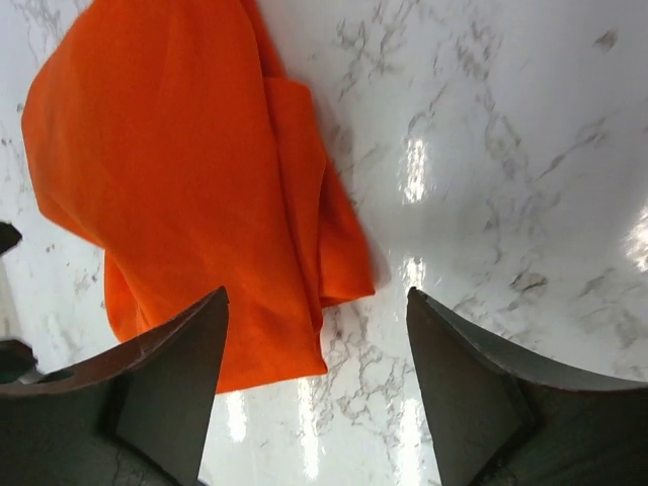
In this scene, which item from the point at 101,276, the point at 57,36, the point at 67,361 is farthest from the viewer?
the point at 67,361

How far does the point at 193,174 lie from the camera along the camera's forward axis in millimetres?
167

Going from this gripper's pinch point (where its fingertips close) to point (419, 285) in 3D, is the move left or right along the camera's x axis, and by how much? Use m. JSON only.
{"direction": "right", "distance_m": 0.045}

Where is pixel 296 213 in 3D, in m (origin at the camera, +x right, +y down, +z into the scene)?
(-0.011, -0.013, 0.168)

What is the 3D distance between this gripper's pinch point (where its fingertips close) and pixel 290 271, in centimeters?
2.7

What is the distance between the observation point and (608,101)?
0.398ft

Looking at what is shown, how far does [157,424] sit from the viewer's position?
0.084 metres

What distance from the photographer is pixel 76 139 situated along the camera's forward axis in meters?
0.188

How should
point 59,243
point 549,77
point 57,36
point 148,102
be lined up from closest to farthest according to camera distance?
point 549,77
point 148,102
point 57,36
point 59,243

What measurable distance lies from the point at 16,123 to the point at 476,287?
40.3 centimetres

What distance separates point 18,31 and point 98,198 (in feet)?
0.772

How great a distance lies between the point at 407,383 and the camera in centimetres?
19.0

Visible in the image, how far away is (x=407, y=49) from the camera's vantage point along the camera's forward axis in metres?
0.150

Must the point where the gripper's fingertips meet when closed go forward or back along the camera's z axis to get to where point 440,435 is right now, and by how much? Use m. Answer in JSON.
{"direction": "back", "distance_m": 0.041}

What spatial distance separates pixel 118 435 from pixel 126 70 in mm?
166

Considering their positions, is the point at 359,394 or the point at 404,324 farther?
the point at 359,394

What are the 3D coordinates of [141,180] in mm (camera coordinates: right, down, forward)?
(-79, -28, 172)

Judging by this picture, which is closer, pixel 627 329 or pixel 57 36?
pixel 627 329

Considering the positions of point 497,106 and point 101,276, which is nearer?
point 497,106

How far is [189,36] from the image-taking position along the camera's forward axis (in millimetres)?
167

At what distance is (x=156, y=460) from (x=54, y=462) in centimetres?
3.1

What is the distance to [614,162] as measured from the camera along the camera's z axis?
4.90 inches

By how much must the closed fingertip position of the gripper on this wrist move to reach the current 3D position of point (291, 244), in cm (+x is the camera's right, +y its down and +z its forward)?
(-1.1, -2.0, 2.0)

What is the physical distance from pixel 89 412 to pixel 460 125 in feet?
0.465

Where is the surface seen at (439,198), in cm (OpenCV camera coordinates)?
(4.7, -1.8, 15.8)

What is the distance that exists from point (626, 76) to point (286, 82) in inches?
4.73

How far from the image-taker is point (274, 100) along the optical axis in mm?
167
